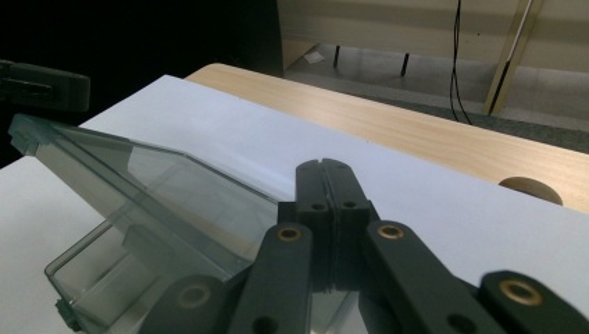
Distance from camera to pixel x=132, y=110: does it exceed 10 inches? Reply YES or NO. YES.
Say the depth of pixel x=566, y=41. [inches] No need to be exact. 41 inches.
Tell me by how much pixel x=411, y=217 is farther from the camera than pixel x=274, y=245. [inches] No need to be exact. 7 inches.
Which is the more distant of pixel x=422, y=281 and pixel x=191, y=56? Pixel x=191, y=56.
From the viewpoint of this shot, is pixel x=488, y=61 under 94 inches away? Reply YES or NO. YES.
